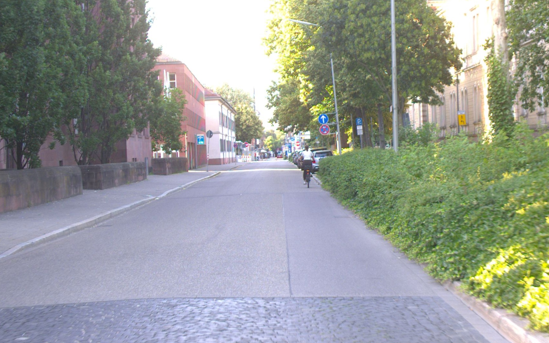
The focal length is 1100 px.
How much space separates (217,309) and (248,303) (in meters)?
0.49

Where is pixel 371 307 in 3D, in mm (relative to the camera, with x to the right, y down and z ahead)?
(1013, 1406, 11526)

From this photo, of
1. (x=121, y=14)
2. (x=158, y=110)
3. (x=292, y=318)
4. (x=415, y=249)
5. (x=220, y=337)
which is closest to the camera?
(x=220, y=337)

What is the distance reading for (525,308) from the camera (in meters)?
9.43

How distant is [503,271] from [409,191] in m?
9.40

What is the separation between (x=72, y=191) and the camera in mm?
36673

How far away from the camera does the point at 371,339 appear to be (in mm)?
9696

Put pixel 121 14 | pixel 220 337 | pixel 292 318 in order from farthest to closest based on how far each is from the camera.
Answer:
pixel 121 14 > pixel 292 318 > pixel 220 337

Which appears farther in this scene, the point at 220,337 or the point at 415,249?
the point at 415,249

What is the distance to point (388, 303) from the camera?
38.5 feet

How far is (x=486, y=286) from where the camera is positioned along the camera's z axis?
10.5 meters

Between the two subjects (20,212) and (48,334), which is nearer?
(48,334)

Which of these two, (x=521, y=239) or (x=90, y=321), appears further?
(x=521, y=239)

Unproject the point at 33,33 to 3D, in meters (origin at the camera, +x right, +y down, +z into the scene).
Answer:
(-5.98, -3.41, 27.48)

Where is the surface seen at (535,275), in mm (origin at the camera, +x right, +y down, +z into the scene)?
(2393, 950, 10108)

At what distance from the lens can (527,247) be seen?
1139 centimetres

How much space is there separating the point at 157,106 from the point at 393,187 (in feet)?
119

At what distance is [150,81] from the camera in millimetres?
49703

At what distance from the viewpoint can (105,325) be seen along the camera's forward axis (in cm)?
1075

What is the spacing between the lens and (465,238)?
1311cm

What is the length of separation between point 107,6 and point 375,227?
28356 mm

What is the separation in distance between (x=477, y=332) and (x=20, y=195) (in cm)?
2151

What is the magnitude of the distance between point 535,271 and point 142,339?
12.1 ft
